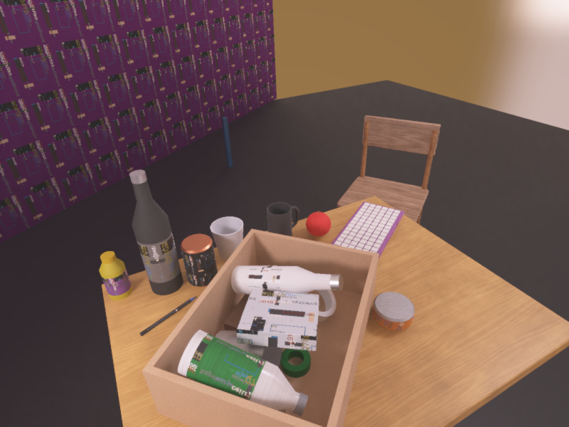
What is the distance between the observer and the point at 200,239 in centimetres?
86.6

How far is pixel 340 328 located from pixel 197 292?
0.34 meters

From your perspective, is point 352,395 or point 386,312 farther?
point 386,312

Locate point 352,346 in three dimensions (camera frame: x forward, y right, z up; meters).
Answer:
(0.589, 0.109, -0.214)

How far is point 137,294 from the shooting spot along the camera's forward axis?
87.5 centimetres

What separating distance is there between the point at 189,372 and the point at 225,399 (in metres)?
0.07

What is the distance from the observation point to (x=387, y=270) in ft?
3.01

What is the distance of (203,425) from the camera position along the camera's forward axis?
1.935 ft

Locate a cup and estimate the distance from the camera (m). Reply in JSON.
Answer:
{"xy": [227, 240], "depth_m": 0.921}

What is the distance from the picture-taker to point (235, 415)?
53.2cm

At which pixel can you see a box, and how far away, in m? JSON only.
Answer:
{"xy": [279, 320], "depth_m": 0.631}

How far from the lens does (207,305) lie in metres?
0.71

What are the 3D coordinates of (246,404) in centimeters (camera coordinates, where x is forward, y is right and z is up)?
(51.5, -5.3, -26.7)

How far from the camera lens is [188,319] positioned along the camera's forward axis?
0.65m

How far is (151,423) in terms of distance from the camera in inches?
24.27

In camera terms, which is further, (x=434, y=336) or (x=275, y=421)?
(x=434, y=336)

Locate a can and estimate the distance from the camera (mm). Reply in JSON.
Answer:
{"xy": [392, 311], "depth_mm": 759}

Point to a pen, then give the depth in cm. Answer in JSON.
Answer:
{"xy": [166, 317], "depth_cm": 80.3}

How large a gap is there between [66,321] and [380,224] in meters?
1.84

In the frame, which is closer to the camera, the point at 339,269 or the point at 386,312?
the point at 386,312

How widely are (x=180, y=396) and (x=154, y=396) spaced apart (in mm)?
63
